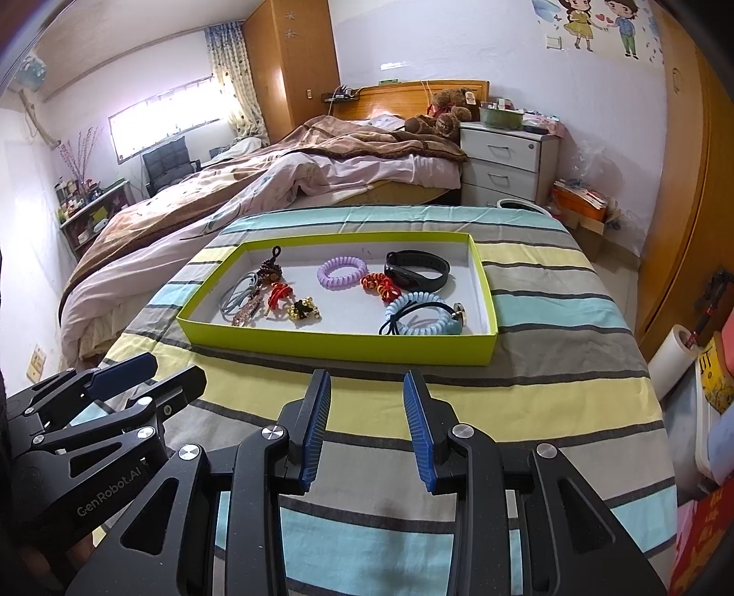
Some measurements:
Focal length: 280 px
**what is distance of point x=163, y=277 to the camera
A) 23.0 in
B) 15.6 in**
A) 23.0 in

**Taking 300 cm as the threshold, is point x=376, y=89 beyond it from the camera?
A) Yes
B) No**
B) No

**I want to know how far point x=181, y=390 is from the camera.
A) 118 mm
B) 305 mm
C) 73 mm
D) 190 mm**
A) 118 mm

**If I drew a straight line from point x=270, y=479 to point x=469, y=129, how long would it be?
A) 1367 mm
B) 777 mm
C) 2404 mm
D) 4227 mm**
A) 1367 mm

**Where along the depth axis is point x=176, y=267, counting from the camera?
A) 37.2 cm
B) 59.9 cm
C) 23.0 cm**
B) 59.9 cm

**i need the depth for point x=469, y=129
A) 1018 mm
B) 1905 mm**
A) 1018 mm

